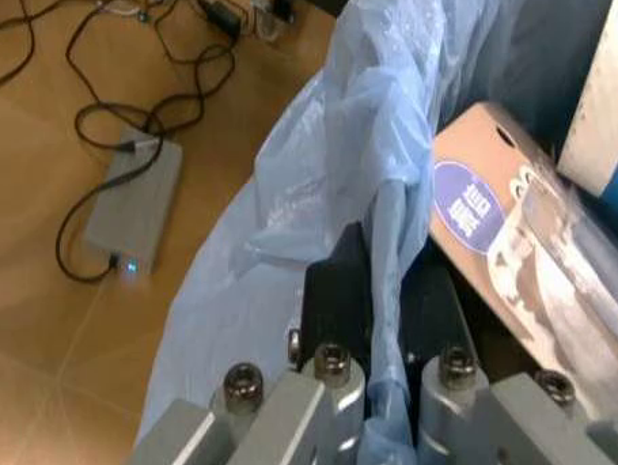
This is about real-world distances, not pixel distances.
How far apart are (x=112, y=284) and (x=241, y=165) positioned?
0.382 meters

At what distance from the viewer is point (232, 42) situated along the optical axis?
4.370ft

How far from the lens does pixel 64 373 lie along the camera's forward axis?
2.732ft

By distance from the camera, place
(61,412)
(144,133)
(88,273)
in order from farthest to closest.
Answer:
(144,133)
(88,273)
(61,412)

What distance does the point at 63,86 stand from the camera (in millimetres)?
1092

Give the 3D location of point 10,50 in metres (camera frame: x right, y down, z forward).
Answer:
(-0.702, -0.320, 1.090)

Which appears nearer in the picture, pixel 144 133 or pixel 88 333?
pixel 88 333

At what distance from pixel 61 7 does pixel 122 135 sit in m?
0.349

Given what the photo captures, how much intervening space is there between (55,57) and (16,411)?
2.149 feet

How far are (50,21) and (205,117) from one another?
420 millimetres

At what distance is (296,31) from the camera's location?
4.751ft

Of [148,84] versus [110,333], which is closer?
[110,333]

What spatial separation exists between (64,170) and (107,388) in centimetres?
38.9

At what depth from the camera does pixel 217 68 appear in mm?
1270

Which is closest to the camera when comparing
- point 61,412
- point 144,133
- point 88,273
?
point 61,412

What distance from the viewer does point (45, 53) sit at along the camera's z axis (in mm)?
1116

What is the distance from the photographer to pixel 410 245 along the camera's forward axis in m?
0.116

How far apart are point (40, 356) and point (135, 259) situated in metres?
0.211

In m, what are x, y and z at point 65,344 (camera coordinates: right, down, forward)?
(-0.456, 0.159, 0.853)

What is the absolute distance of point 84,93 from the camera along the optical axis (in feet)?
3.617

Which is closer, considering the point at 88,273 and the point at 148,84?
the point at 88,273

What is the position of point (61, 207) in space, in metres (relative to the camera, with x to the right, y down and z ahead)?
(-0.519, -0.039, 0.963)

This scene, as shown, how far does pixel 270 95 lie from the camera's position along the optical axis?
4.220ft
